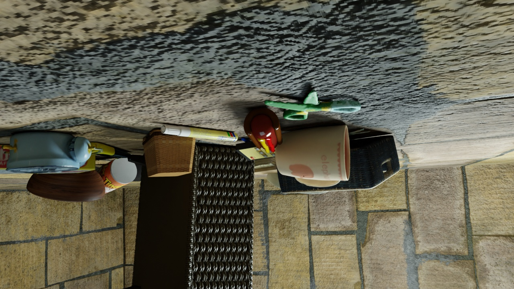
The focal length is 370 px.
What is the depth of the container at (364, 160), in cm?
69.1
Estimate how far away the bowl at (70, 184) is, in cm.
76.6
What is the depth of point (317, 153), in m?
0.526
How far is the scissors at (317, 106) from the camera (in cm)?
39.3
